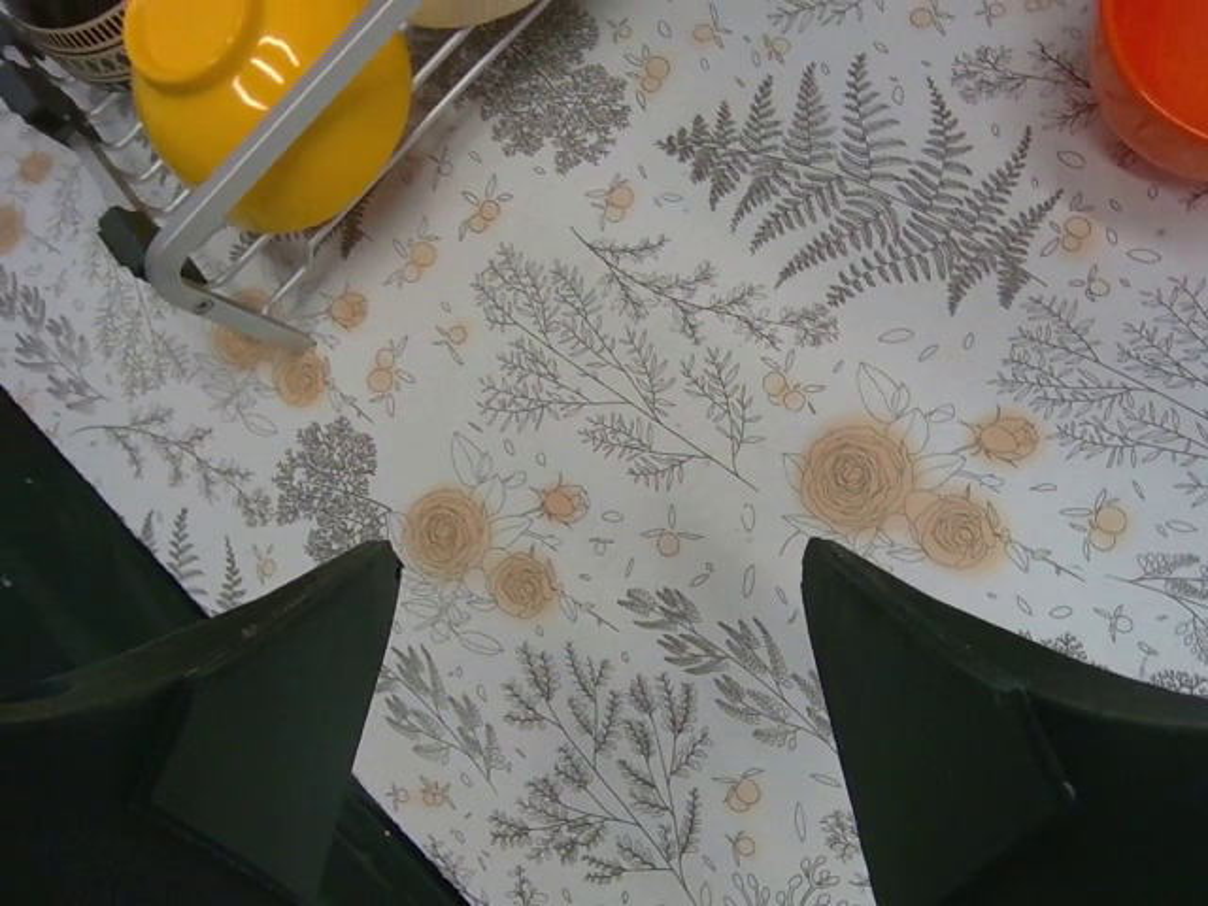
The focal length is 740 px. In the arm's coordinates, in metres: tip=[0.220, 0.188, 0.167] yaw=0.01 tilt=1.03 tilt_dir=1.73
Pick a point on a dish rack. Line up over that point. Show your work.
Dish rack: at (153, 240)
Where the gripper would land: (694, 561)
Gap right in the image ≈ -0.175 m
Gap up in the image ≈ 0.109 m
Image right, in the arm's axes = (cos(yaw), sin(yaw)) = (cos(0.01), sin(0.01)) = (1.000, 0.010)
Image up, in the arm's axes = (-sin(yaw), cos(yaw)) = (-0.010, 1.000)
Move = gap right × image right + gap up × image up = -0.175 × (1.000, 0.010) + 0.109 × (-0.010, 1.000) = (-0.176, 0.107) m
Goal = tip + move = (0.220, 0.188) + (-0.176, 0.107) = (0.044, 0.295) m
Distance to move = √((-0.176)² + 0.107²) = 0.206 m
Lined up to begin with (within 0.02 m)? 0.206 ≥ 0.02, so no
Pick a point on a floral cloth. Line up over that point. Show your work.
Floral cloth: at (737, 282)
Where the gripper would land: (694, 561)
Gap right in the image ≈ 0.019 m
Gap up in the image ≈ 0.113 m
Image right, in the arm's axes = (cos(yaw), sin(yaw)) = (cos(0.01), sin(0.01)) = (1.000, 0.010)
Image up, in the arm's axes = (-sin(yaw), cos(yaw)) = (-0.010, 1.000)
Move = gap right × image right + gap up × image up = 0.019 × (1.000, 0.010) + 0.113 × (-0.010, 1.000) = (0.018, 0.113) m
Goal = tip + move = (0.220, 0.188) + (0.018, 0.113) = (0.238, 0.301) m
Distance to move = √(0.018² + 0.113²) = 0.114 m
Lined up to begin with (within 0.02 m)? 0.114 ≥ 0.02, so no
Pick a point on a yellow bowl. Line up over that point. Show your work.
Yellow bowl: at (216, 61)
Where the gripper would land: (694, 561)
Gap right in the image ≈ -0.146 m
Gap up in the image ≈ 0.165 m
Image right, in the arm's axes = (cos(yaw), sin(yaw)) = (cos(0.01), sin(0.01)) = (1.000, 0.010)
Image up, in the arm's axes = (-sin(yaw), cos(yaw)) = (-0.010, 1.000)
Move = gap right × image right + gap up × image up = -0.146 × (1.000, 0.010) + 0.165 × (-0.010, 1.000) = (-0.148, 0.164) m
Goal = tip + move = (0.220, 0.188) + (-0.148, 0.164) = (0.072, 0.352) m
Distance to move = √((-0.148)² + 0.164²) = 0.221 m
Lined up to begin with (within 0.02 m)? 0.221 ≥ 0.02, so no
